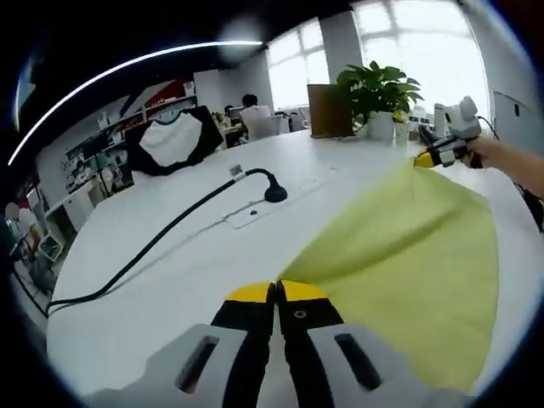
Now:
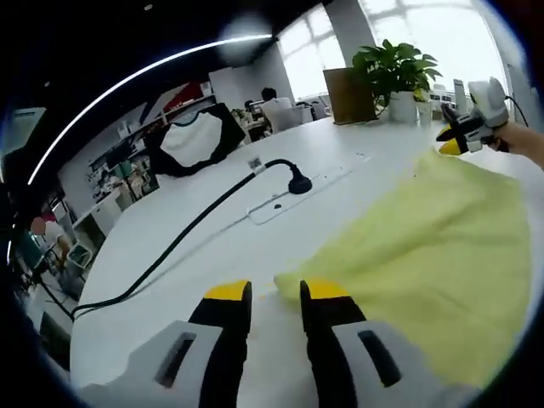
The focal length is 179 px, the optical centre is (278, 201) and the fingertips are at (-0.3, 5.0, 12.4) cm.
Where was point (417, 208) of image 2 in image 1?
[388, 220]
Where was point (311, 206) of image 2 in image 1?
[285, 215]
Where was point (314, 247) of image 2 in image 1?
[289, 254]
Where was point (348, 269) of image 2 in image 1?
[323, 274]
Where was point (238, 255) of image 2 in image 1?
[216, 257]
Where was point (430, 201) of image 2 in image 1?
[400, 214]
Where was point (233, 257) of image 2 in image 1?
[211, 259]
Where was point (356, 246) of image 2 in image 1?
[330, 253]
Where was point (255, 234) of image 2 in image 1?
[232, 237]
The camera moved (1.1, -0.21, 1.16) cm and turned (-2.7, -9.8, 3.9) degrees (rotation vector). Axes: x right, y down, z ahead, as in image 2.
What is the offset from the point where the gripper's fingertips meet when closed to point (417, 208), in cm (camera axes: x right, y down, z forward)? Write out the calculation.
In image 1: (388, 220)
Lens distortion: too large to triangulate
Depth by eye: about 15.8 cm
Right of the camera: about 15.9 cm
Down from the camera: about 0.8 cm
Offset = (right, down, depth) - fingertips = (15.9, 0.8, 15.8) - (-0.3, 5.0, 12.4) = (16.2, -4.2, 3.4) cm
Between the fingers? no
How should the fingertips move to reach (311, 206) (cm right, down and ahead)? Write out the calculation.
In image 1: (285, 215)
Lens distortion: small
Corrected for the turn = (285, 215) rotated by (2.7, 9.8, -3.9) degrees = (317, 205)
Shift in x = 317 - 311 = 6 px, too small to triangulate
Depth by eye: about 23.6 cm
Right of the camera: about 4.5 cm
Down from the camera: about 0.7 cm
Offset = (right, down, depth) - fingertips = (4.5, 0.7, 23.6) - (-0.3, 5.0, 12.4) = (4.8, -4.3, 11.2) cm
Between the fingers? no
